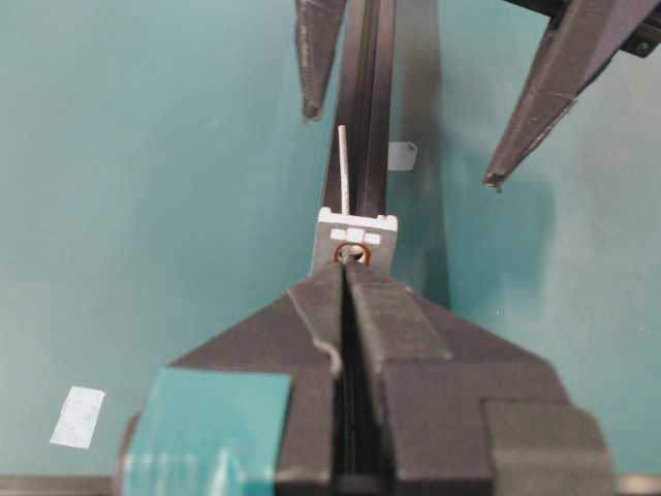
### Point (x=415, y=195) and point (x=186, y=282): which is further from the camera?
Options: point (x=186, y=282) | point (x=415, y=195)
point (x=415, y=195)

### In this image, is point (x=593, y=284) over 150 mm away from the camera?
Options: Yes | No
Yes

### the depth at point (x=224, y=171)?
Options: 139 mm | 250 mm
250 mm

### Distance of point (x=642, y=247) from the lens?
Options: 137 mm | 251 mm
251 mm

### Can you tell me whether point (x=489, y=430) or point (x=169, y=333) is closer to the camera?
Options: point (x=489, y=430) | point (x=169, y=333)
point (x=489, y=430)

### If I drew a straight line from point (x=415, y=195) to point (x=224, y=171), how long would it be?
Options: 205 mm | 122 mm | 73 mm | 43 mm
73 mm

